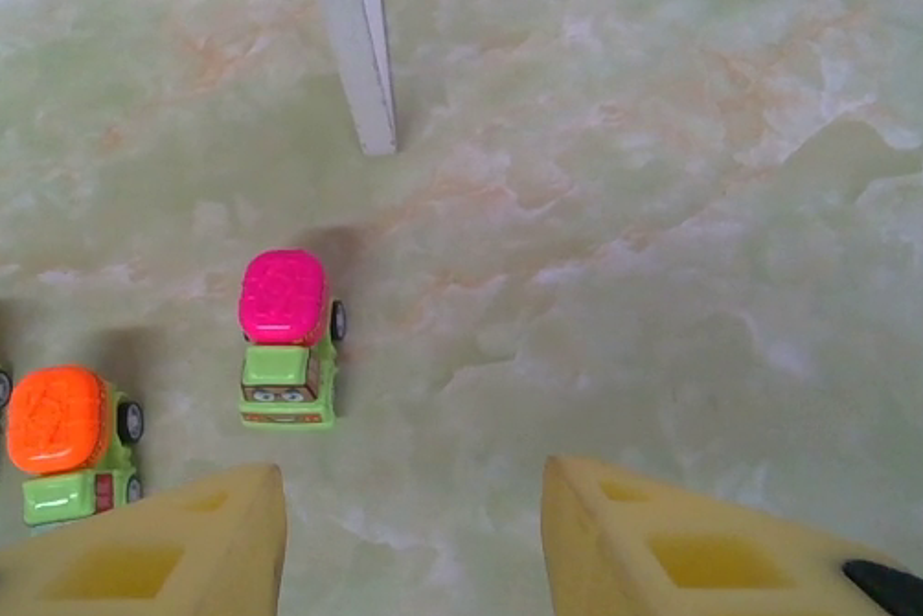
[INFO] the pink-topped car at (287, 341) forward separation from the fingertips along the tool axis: 10.7 centimetres
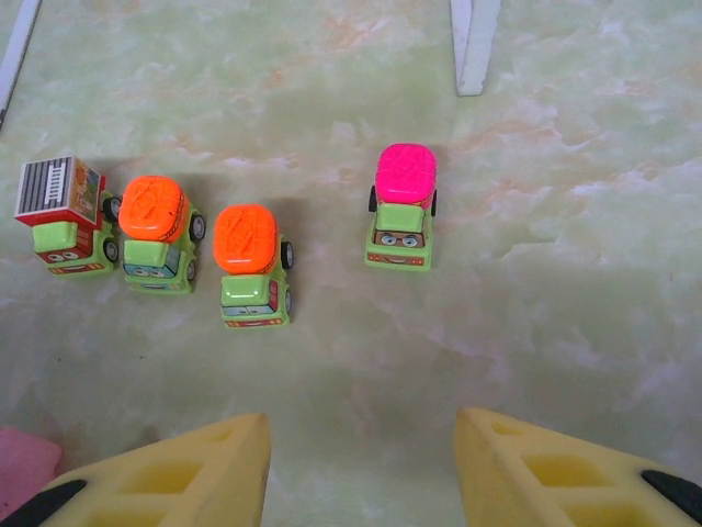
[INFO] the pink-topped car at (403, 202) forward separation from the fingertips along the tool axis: 10.4 centimetres
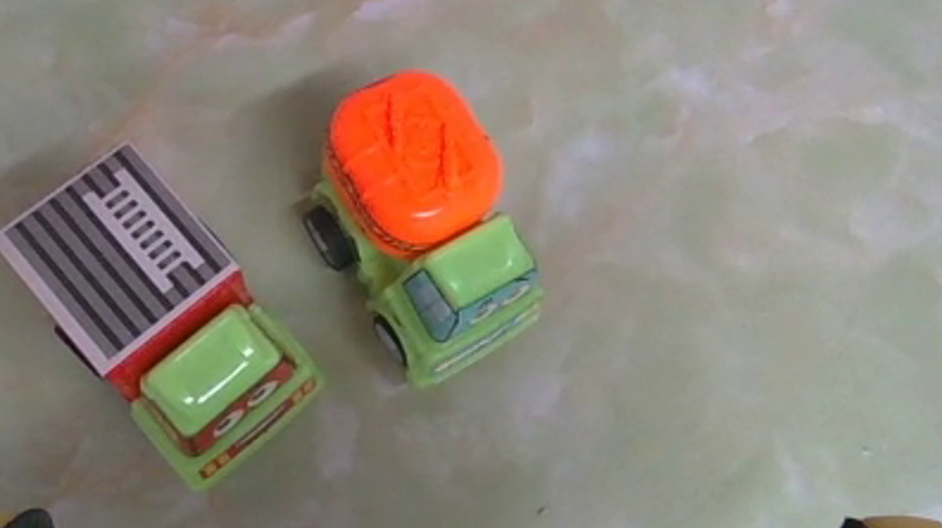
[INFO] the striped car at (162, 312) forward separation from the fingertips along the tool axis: 4.6 centimetres
